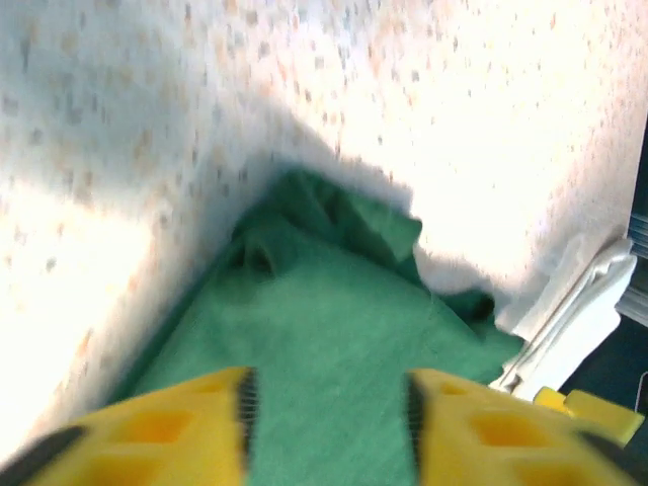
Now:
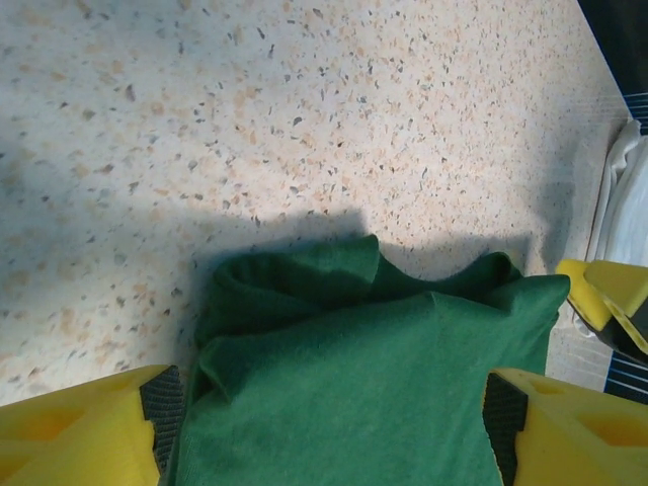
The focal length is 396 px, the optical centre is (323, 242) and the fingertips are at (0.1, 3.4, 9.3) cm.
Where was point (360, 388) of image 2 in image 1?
[349, 342]
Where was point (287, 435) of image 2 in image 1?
[275, 356]
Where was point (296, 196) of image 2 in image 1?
[377, 149]
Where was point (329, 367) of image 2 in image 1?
[346, 302]
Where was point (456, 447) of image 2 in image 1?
[389, 438]
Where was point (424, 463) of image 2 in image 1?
[360, 443]
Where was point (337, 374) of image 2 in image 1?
[346, 314]
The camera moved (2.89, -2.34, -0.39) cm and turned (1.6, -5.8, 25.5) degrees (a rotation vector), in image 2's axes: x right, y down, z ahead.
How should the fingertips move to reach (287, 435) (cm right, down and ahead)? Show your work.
Match in image 1: (275, 356)
Lens distortion: small
Without the rotation = (275, 356) rotated by (-1.6, 5.8, -25.5) degrees = (370, 369)
Parallax in x = 370 - 287 = 83 px
Pixels from centre = 370 - 323 = 47 px
Depth = (focal length * move right - pixels from centre * move ahead) / parallax = (396 * 2.89 - 47 * (-0.39)) / 83 = (1144.44 - (-18.33)) / 83 = 1162.77 / 83 = 14.0 cm
Right of the camera = (x - centre x) * depth / focal length = (287 - 323) * 14.0 / 396 = -1.3 cm
Down from the camera = (y - centre y) * depth / focal length = (435 - 242) * 14.0 / 396 = 6.8 cm
Offset = (right, down, depth) - fingertips = (-1.3, 6.8, 14.0) - (0.1, 3.4, 9.3) = (-1.4, 3.4, 4.7) cm
Would the fingertips close on that exact spot? no
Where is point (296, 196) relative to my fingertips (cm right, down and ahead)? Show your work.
Match in image 1: (377, 149)
Lens distortion: small
Without the rotation = (377, 149) rotated by (-1.6, 5.8, -25.5) degrees = (373, 136)
Parallax in x = 373 - 296 = 77 px
Pixels from centre = 373 - 323 = 50 px
Depth = (focal length * move right - pixels from centre * move ahead) / parallax = (396 * 2.89 - 50 * (-0.39)) / 77 = (1144.44 - (-19.5)) / 77 = 1163.94 / 77 = 15.1 cm
Right of the camera = (x - centre x) * depth / focal length = (296 - 323) * 15.1 / 396 = -1.0 cm
Down from the camera = (y - centre y) * depth / focal length = (196 - 242) * 15.1 / 396 = -1.8 cm
Offset = (right, down, depth) - fingertips = (-1.0, -1.8, 15.1) - (0.1, 3.4, 9.3) = (-1.1, -5.2, 5.8) cm
Would the fingertips close on that exact spot? no
